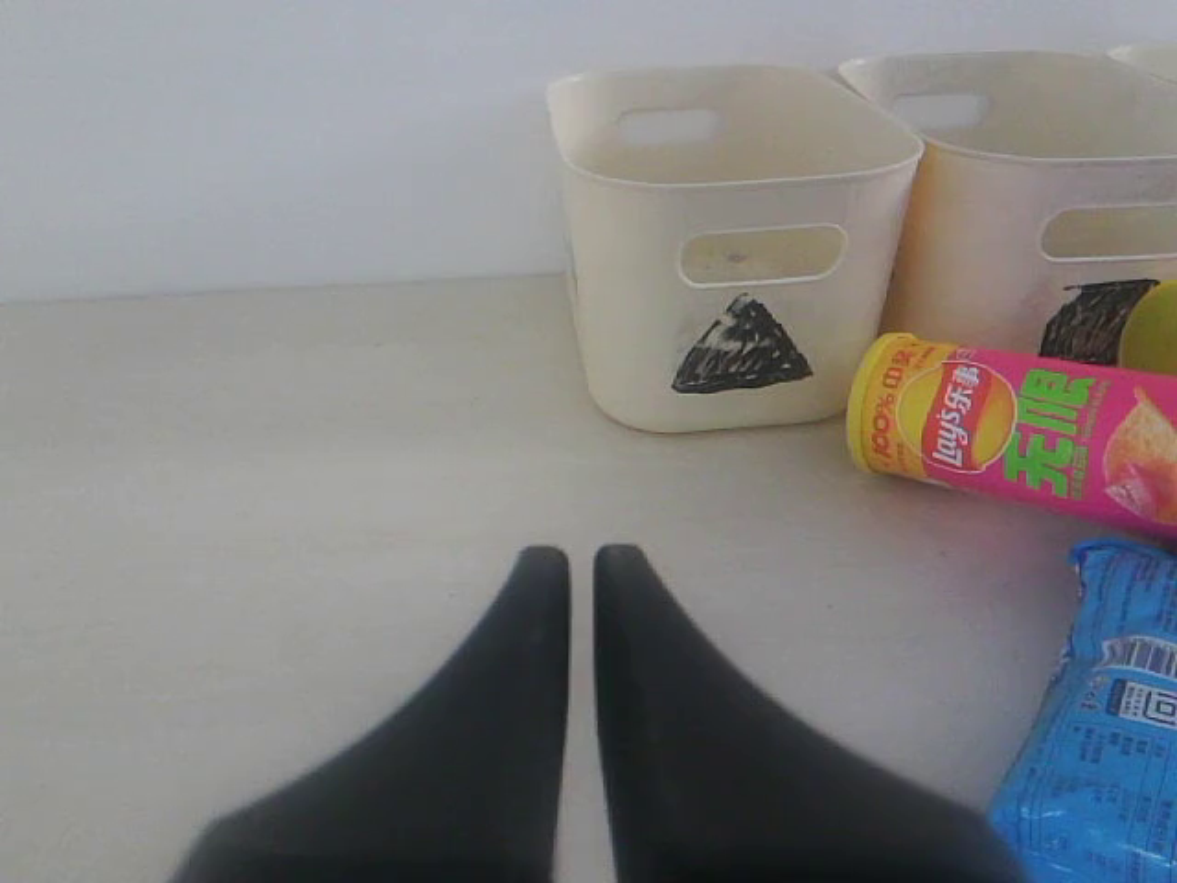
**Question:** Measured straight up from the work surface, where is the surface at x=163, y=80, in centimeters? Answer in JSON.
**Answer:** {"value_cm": 15.1}

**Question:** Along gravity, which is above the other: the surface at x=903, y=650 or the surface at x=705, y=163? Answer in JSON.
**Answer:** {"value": "surface at x=705, y=163"}

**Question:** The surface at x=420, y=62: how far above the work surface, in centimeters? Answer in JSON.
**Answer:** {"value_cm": 15.6}

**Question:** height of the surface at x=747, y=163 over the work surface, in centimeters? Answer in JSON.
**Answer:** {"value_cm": 8.2}

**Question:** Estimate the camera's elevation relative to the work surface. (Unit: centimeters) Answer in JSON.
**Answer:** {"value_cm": 27.2}

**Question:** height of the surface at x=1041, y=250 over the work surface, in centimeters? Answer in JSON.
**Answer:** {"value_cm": 10.1}

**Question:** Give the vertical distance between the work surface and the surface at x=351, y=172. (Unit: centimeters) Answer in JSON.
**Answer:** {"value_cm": 8.4}

